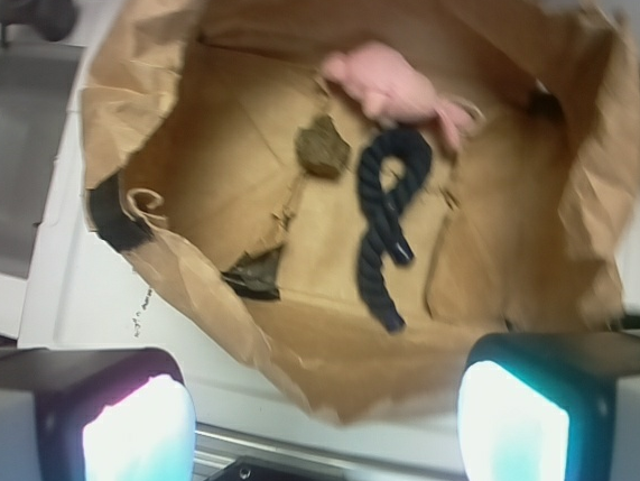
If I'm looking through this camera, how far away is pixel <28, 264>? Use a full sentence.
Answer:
The image puts pixel <28, 264> at a depth of 10.2in.
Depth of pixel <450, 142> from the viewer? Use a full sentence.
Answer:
Pixel <450, 142> appears at a camera distance of 9.3in.
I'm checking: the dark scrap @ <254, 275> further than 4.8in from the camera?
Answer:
yes
